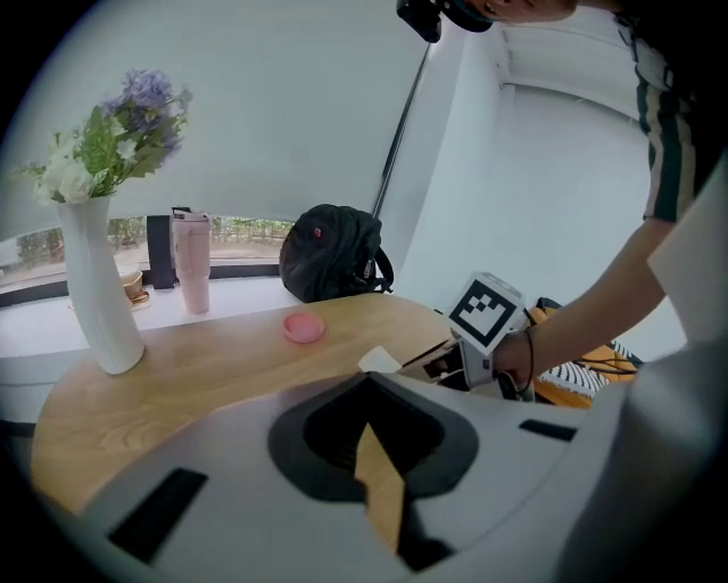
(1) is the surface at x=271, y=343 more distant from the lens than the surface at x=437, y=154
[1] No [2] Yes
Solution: [1]
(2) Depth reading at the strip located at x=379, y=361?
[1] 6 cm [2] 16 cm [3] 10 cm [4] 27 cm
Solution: [4]
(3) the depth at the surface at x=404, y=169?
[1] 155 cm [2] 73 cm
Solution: [2]
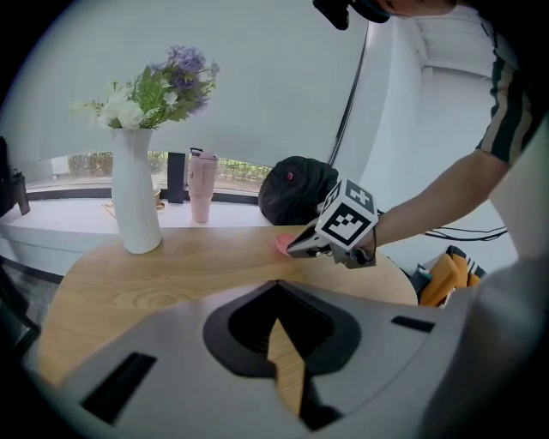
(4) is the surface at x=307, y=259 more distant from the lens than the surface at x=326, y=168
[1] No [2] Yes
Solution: [1]
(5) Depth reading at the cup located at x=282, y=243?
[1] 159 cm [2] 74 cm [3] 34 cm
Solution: [3]
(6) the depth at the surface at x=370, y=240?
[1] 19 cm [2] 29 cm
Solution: [1]
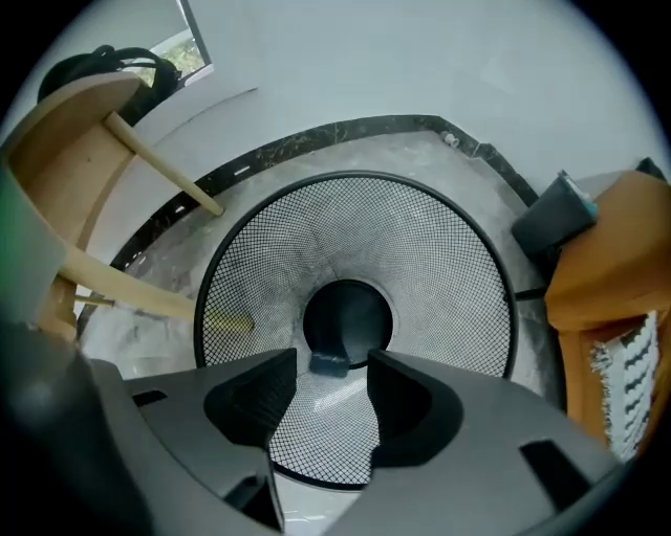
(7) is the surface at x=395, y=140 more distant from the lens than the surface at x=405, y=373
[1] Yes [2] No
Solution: [1]
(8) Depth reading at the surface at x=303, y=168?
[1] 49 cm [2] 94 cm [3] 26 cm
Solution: [1]
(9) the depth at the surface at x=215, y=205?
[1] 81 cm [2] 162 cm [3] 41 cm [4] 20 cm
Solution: [3]
